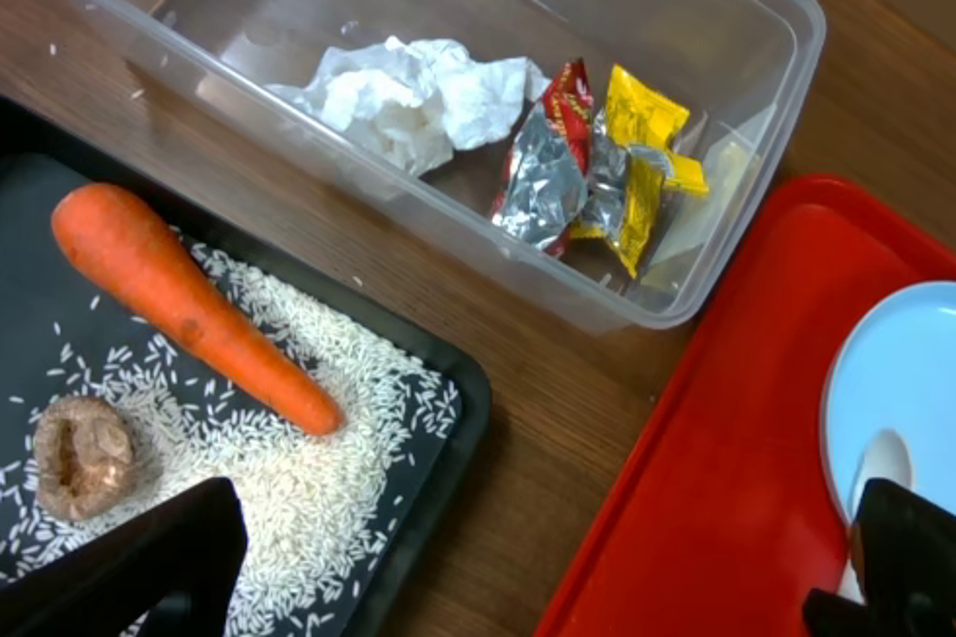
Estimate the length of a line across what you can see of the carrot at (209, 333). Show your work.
Actual size ≈ 14.2 cm
Edge pixels: (69, 193), (308, 433)
Apparent size = √((308 - 69)² + (433 - 193)²) = 339 px
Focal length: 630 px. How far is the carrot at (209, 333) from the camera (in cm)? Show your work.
Distance = focal length × actual size / apparent size = 630 × 14.2 / 339 = 26.4 cm
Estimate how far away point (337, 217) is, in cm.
32.5
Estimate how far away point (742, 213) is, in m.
0.27
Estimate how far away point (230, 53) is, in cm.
33.2
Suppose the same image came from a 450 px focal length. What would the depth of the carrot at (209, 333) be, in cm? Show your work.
Distance = focal length × actual size / apparent size = 450 × 14.2 / 339 = 18.8 cm
